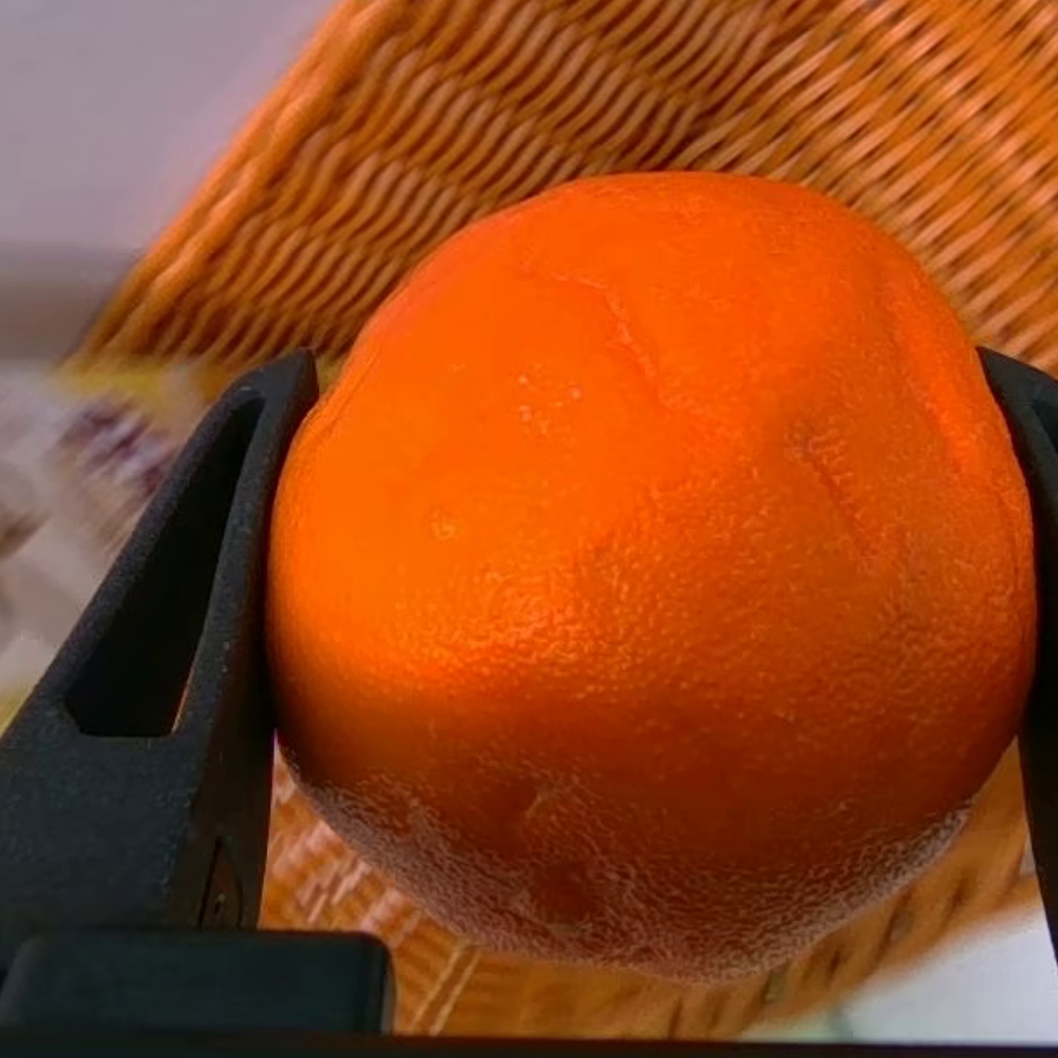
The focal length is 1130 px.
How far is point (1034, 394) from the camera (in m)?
0.11
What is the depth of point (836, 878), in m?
0.09
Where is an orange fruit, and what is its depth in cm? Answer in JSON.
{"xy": [654, 583], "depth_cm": 7.7}
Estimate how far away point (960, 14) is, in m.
0.23
